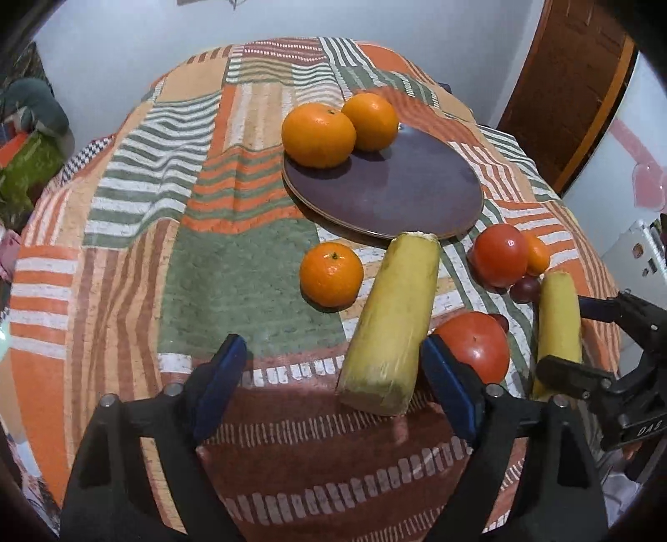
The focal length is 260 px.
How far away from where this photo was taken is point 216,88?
301 millimetres

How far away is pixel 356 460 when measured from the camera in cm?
10.1

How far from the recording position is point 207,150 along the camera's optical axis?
24.4 cm

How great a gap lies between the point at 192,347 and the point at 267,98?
342 millimetres

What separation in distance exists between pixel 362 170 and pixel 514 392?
0.736ft

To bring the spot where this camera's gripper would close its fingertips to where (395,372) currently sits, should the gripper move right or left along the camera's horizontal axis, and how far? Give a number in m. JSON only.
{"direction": "right", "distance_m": 0.027}

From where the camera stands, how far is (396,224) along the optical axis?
0.611ft

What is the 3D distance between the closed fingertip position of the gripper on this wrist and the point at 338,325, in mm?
15

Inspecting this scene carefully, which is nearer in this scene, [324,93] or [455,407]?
[455,407]

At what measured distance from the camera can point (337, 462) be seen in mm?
100

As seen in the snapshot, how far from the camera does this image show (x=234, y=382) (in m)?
0.093

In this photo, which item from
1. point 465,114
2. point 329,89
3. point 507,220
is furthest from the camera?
point 465,114

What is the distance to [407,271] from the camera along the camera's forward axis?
137mm

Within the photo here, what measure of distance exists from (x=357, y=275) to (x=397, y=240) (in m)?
0.037

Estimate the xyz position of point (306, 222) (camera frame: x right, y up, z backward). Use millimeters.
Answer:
(-21, 35, -188)

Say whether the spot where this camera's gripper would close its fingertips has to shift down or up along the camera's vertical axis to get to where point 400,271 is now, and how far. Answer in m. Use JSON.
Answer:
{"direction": "up", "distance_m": 0.034}

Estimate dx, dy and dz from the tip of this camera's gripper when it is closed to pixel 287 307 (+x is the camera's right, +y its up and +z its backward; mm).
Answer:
(-28, 12, -20)

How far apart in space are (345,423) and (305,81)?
18.38 inches

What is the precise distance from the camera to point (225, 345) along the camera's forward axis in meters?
0.098

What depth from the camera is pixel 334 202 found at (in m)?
0.198

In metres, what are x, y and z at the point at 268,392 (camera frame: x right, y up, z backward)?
(-0.034, -0.064, -0.120)

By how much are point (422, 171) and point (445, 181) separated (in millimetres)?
26

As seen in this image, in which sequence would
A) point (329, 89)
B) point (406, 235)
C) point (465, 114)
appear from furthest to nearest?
point (465, 114)
point (329, 89)
point (406, 235)

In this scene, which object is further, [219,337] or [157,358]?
[219,337]

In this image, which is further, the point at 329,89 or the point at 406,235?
the point at 329,89

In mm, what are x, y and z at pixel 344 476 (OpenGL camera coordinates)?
(5, -101, -95)

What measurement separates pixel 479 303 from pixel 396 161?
16.6 centimetres
